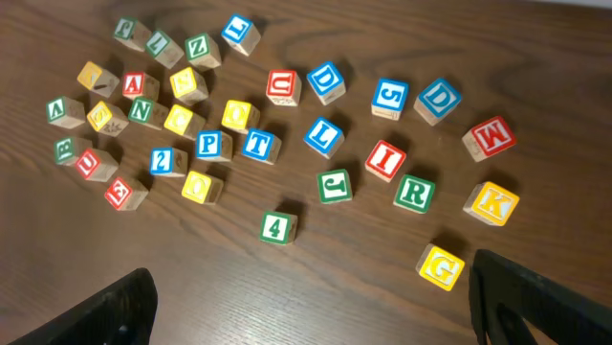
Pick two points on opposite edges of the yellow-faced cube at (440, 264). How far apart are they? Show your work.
Real span ≈ 3.1 cm
Opposite edges: (431, 282), (447, 252)
Span in pixels = √((447 - 431)² + (282 - 252)²) = 34 px
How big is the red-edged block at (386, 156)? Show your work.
Real span ≈ 3.2 cm
Opposite edges: (376, 174), (393, 146)
Span in pixels = √((393 - 376)² + (174 - 146)²) = 33 px
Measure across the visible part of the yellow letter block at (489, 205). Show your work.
Real span ≈ 3.4 cm
Opposite edges: (481, 221), (500, 187)
Span in pixels = √((500 - 481)² + (221 - 187)²) = 39 px
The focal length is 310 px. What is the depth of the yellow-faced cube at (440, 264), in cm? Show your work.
Depth = focal length × real span / span in pixels = 310 × 3.1 / 34 = 28.3 cm
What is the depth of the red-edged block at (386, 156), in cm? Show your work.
Depth = focal length × real span / span in pixels = 310 × 3.2 / 33 = 30.1 cm
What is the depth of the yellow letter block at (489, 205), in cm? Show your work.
Depth = focal length × real span / span in pixels = 310 × 3.4 / 39 = 27.0 cm
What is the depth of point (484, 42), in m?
0.325
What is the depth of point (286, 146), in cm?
35.9
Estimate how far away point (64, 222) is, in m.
0.416
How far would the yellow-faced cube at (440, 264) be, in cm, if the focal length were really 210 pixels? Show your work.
Depth = focal length × real span / span in pixels = 210 × 3.1 / 34 = 19.1 cm
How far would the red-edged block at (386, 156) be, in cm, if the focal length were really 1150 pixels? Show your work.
Depth = focal length × real span / span in pixels = 1150 × 3.2 / 33 = 111.5 cm
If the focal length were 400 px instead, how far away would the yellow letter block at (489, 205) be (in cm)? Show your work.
Depth = focal length × real span / span in pixels = 400 × 3.4 / 39 = 34.9 cm
